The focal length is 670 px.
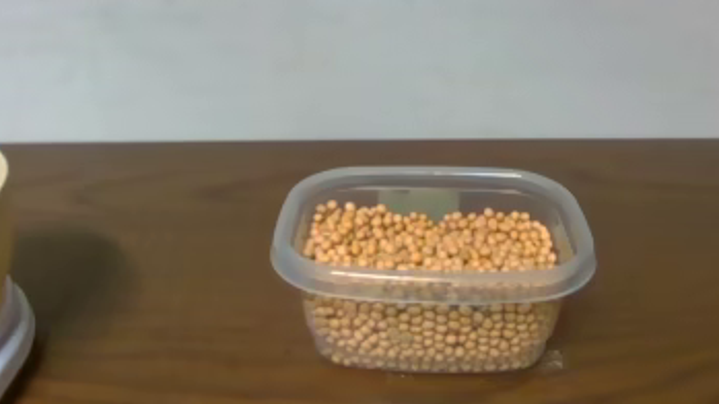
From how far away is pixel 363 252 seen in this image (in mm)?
352

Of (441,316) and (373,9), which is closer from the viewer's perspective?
(441,316)

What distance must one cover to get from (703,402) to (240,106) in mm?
444

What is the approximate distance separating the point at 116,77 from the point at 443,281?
0.42 m

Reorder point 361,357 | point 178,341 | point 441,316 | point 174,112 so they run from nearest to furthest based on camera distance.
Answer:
point 441,316
point 361,357
point 178,341
point 174,112

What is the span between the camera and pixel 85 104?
614mm

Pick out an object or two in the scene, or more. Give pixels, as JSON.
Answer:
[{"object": "clear plastic tub", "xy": [431, 266]}]

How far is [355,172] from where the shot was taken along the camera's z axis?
0.40 metres

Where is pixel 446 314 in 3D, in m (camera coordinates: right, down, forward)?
(0.041, 0.053, 0.314)

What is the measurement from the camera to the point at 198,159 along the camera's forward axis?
599mm

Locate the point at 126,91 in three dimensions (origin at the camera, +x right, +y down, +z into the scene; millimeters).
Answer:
(-208, -98, 608)

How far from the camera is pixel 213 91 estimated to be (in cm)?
60.7

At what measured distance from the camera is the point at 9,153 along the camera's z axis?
619 mm

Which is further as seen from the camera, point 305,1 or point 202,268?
point 305,1

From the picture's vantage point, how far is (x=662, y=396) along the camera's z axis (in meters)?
0.33

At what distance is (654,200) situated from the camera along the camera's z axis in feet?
1.68

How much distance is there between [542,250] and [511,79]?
27.9 centimetres

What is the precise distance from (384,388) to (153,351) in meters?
0.13
